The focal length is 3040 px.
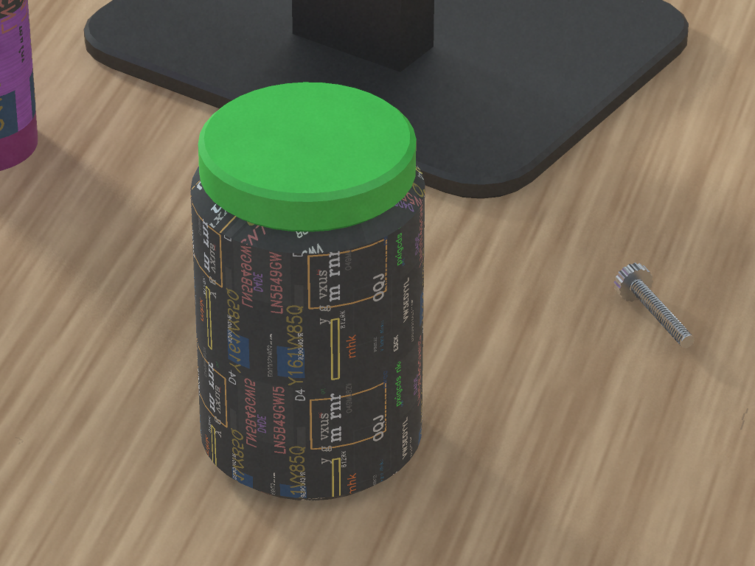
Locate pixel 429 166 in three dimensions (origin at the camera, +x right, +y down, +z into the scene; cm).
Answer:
(2.1, -4.6, 120.1)

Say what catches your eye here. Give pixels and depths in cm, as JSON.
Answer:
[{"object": "bolt", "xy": [639, 289], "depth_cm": 113.4}]

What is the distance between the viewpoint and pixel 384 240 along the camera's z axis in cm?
98.8

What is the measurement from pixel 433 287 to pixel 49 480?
7.03 inches

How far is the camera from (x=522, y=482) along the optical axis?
1056 mm

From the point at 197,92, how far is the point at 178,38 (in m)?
0.037

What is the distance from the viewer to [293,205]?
3.193ft

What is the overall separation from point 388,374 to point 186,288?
152mm

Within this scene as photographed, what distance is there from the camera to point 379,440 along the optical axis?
1.035 m

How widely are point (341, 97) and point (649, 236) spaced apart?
0.665 feet

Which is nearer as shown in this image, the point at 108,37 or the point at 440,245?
the point at 440,245

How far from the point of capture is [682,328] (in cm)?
111.3

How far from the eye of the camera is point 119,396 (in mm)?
1095

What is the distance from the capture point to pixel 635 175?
3.983 ft

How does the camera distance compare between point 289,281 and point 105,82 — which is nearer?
point 289,281

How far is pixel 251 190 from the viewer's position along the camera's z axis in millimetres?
976

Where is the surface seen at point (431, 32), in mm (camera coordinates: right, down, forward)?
(23, -105, 1271)

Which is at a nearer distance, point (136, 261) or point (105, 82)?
point (136, 261)
